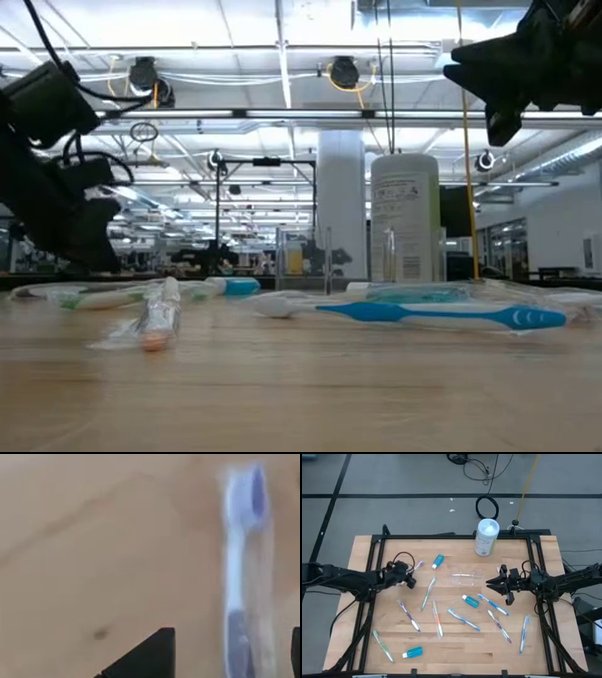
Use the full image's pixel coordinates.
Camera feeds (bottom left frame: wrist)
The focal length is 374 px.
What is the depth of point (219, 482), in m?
0.170
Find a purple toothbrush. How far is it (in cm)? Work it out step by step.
Location: (243, 612)
Edges: (223, 620), (271, 620)
Span in the image = 271 − 223 = 48 px
True span ≈ 1.8 cm
Distance = focal length × true span ÷ span in the image = 374 × 1.8 ÷ 48 = 14.0 cm
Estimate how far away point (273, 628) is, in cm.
13.6
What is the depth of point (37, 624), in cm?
14.2
